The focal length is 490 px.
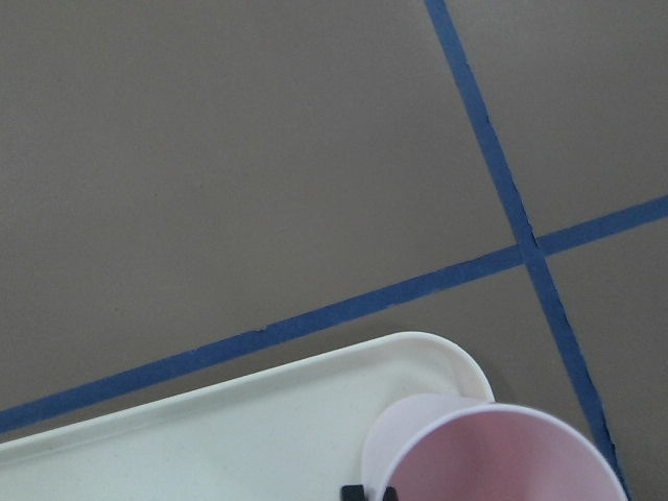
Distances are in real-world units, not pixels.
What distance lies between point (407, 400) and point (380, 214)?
0.287 ft

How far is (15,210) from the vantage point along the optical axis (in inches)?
9.31

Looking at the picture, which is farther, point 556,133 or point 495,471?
point 556,133

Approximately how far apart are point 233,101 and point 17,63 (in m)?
0.115

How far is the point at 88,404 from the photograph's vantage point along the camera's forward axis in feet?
0.729

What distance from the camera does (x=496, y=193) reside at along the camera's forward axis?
0.237m

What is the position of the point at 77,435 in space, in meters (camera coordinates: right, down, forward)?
(-0.114, 0.081, 0.215)

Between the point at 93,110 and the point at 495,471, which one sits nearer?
the point at 495,471

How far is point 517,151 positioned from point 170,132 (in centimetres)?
17.2

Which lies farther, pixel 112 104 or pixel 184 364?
pixel 112 104

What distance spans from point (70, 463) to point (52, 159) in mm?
145

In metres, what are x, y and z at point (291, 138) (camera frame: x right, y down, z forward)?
(-0.021, -0.057, 0.242)

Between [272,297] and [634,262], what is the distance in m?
0.173

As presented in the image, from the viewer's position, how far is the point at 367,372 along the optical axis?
0.729ft

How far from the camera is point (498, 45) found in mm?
249

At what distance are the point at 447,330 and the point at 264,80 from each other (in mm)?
153

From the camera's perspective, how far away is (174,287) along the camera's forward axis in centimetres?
23.0

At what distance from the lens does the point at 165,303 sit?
0.229 meters

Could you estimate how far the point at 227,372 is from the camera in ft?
0.736

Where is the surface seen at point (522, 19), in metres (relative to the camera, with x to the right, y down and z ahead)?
(0.097, -0.121, 0.251)

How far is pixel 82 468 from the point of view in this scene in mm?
216
